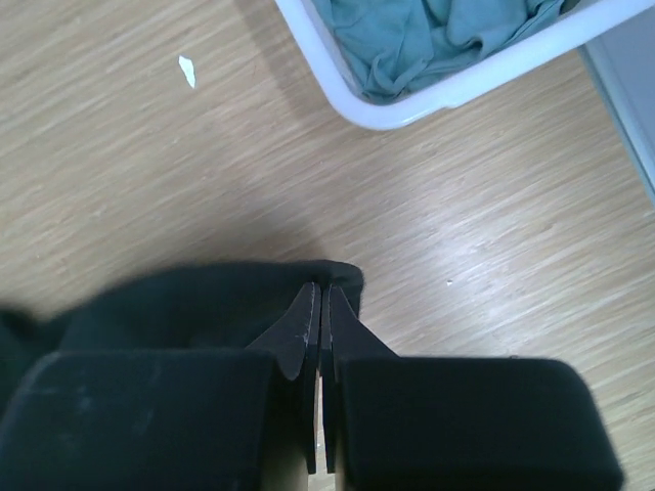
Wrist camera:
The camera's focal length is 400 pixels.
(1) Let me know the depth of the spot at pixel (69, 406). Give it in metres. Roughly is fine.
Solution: Roughly 0.03 m from the viewpoint.
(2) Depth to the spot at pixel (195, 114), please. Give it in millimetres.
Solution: Around 349 mm.
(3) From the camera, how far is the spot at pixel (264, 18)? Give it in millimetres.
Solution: Estimated at 342 mm.
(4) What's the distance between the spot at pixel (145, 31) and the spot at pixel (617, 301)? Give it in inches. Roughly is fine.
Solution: Around 19 in.
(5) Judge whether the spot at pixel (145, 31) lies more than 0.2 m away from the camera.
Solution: yes
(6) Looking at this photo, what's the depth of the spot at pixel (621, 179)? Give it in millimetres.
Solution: Estimated at 333 mm.
